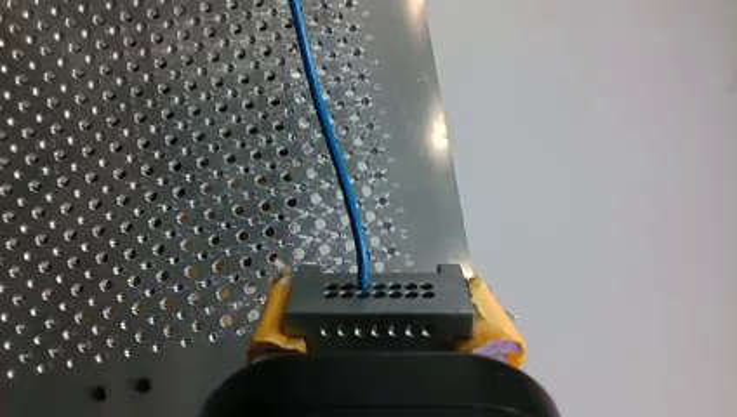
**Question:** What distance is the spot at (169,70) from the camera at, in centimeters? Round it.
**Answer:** 40 centimeters.

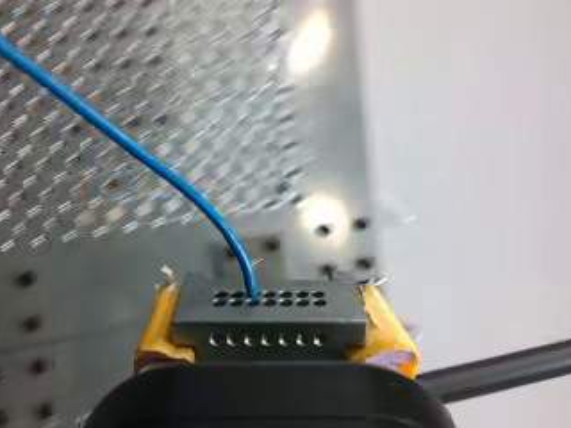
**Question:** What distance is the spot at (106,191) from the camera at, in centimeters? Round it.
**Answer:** 37 centimeters.

